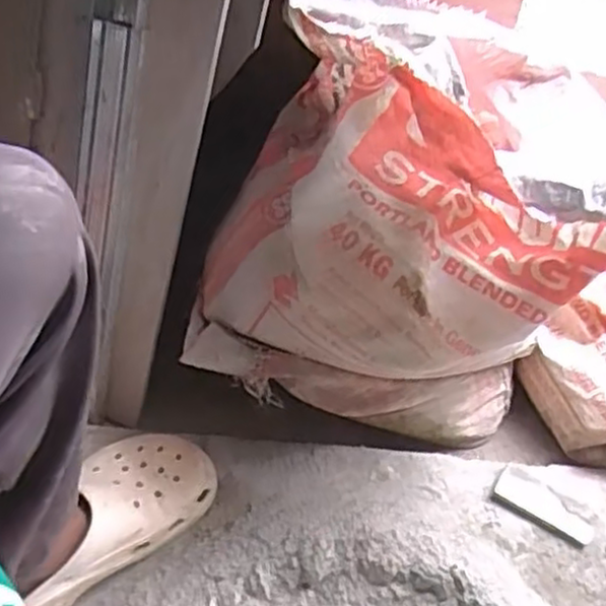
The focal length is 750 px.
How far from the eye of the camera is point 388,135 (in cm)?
55.6

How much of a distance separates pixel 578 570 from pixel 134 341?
1.655 feet

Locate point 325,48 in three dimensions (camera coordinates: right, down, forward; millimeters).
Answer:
(18, -199, 585)

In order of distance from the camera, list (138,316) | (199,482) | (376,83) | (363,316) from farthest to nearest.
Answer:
(138,316) → (199,482) → (363,316) → (376,83)

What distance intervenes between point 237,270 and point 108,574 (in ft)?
0.973

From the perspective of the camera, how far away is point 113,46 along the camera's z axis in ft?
2.217

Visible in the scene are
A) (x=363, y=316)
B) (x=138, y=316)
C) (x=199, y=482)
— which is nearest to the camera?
(x=363, y=316)

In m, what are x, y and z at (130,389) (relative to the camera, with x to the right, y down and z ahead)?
(-0.186, 0.093, 0.821)

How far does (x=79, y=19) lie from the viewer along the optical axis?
0.703 meters

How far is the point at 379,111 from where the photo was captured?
561 mm

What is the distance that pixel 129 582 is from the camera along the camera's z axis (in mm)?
688

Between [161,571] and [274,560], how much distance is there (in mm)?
104

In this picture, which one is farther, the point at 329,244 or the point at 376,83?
the point at 329,244

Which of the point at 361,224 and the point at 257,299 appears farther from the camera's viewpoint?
the point at 257,299

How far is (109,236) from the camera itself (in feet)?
2.467

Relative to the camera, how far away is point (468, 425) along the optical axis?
2.654ft

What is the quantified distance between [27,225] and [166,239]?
42.2 cm

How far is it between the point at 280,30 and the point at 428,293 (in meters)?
0.289

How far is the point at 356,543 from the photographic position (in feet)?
2.259

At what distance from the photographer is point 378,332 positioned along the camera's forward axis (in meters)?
0.645

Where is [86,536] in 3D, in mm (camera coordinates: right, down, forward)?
(-184, 199, 651)

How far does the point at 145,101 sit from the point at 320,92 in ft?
0.542

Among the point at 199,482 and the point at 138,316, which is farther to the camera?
the point at 138,316
